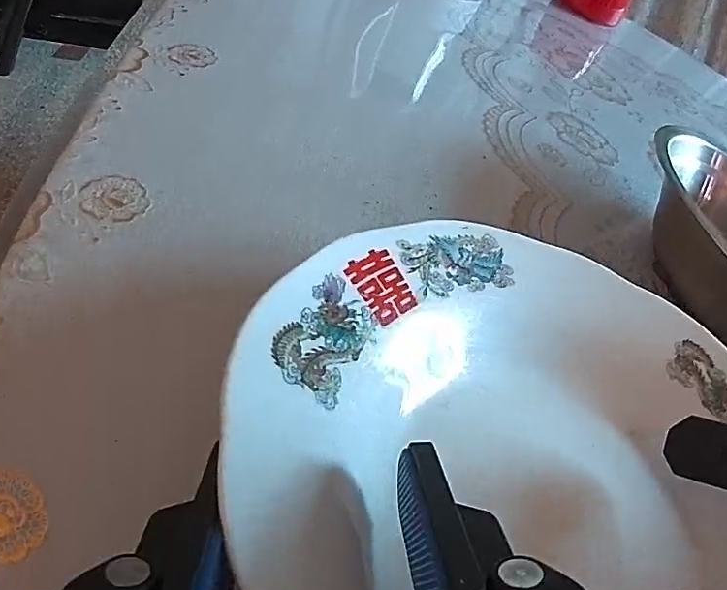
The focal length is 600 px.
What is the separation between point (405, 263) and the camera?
0.162 m

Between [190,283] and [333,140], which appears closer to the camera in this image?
[190,283]

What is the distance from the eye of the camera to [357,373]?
0.458 ft

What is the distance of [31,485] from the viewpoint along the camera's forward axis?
0.128 metres

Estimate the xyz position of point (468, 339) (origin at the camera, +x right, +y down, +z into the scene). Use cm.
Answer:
(3.1, 1.3, 17.2)

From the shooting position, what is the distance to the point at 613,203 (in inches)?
12.81

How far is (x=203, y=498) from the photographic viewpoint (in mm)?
95

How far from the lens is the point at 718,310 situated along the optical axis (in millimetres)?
254

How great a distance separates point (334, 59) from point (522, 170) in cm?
12.4

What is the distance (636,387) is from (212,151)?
186 mm

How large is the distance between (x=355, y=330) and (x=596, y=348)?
0.094m

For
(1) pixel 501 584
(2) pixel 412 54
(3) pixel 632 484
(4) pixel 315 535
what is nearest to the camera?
(1) pixel 501 584

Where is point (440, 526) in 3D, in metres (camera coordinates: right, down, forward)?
(0.013, 0.038, 0.093)

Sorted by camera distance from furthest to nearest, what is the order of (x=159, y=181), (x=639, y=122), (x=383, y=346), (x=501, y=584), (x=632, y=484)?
(x=639, y=122) > (x=159, y=181) > (x=632, y=484) > (x=383, y=346) > (x=501, y=584)

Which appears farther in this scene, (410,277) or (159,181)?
(159,181)

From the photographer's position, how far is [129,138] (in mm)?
223

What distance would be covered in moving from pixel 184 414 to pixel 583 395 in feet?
0.410

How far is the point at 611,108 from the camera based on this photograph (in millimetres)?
439

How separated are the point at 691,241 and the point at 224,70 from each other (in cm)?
24.3

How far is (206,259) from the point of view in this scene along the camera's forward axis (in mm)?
196

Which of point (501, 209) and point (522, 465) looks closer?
point (522, 465)

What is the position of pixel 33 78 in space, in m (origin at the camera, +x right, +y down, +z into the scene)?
(-0.971, -0.651, 1.494)

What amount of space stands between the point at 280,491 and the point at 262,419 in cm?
1.4
